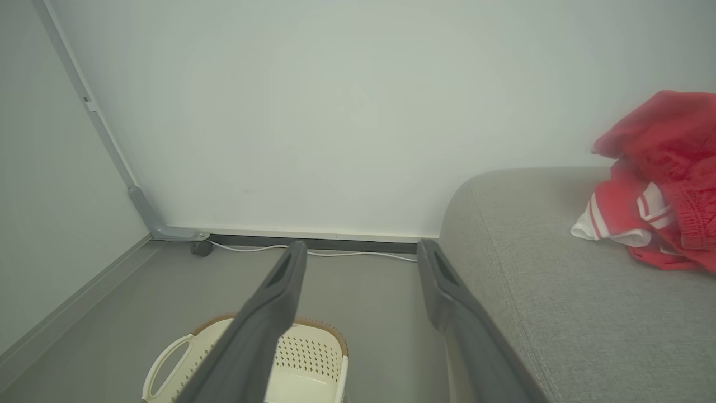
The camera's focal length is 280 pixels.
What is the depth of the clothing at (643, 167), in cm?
28.0
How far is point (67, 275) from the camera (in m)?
0.704
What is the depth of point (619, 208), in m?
0.287
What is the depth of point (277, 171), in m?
0.798
